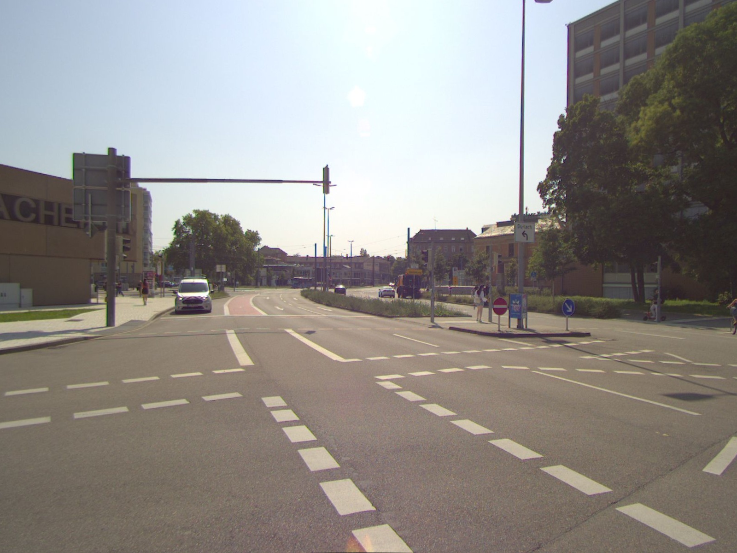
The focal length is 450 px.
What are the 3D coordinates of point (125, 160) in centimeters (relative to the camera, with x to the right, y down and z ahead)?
(-903, -414, 1687)

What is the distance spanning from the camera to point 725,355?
10.9 meters

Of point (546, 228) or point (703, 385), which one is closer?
point (703, 385)

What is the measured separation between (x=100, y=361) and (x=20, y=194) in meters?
23.7

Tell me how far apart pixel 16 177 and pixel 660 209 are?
3934 cm

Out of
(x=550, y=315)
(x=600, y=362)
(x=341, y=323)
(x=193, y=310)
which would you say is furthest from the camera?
(x=550, y=315)

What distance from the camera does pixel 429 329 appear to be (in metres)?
15.4

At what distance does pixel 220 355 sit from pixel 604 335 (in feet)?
40.0

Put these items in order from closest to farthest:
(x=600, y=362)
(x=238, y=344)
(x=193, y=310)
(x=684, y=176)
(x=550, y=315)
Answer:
(x=600, y=362) → (x=238, y=344) → (x=193, y=310) → (x=550, y=315) → (x=684, y=176)

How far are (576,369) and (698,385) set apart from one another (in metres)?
1.80

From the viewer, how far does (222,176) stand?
17588 mm

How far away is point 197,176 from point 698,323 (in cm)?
2368

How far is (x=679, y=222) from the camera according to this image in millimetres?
30556

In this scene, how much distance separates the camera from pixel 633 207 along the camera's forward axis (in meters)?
30.2

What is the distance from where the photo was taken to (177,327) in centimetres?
1438

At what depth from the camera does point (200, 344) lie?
34.3 ft

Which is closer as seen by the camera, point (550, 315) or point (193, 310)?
point (193, 310)

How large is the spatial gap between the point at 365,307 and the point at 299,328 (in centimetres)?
1297

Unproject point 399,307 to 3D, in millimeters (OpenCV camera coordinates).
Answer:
(1647, 1594, 24009)

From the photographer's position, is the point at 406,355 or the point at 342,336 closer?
the point at 406,355

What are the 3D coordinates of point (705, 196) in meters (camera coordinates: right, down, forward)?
(21.00, -4.80, 28.42)

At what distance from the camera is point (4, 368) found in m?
7.56

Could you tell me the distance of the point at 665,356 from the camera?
34.7 ft
